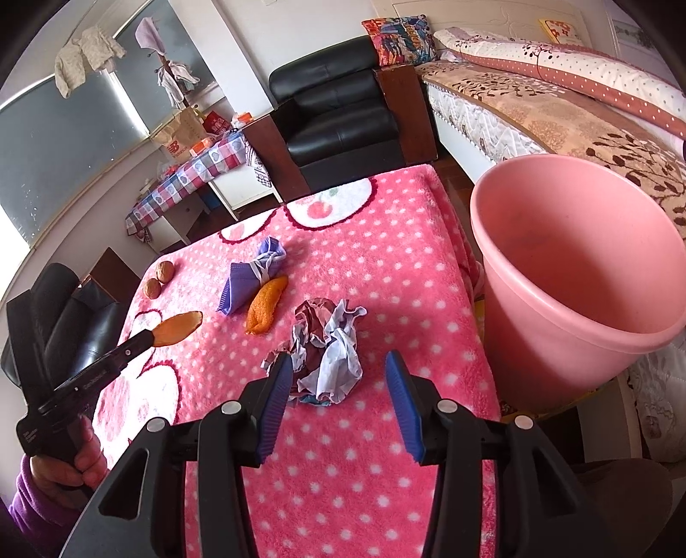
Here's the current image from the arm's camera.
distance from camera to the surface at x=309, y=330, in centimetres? Maybe 17.4 centimetres.
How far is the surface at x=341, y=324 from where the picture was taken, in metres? Somewhere near 0.158 metres.
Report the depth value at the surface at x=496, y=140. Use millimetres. Roughly 497 millimetres from the viewpoint.
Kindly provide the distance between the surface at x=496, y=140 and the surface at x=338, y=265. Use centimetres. approx 58.6 centimetres
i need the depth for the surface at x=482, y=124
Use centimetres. It's 53.4 centimetres away.
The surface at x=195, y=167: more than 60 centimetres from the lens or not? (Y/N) Y
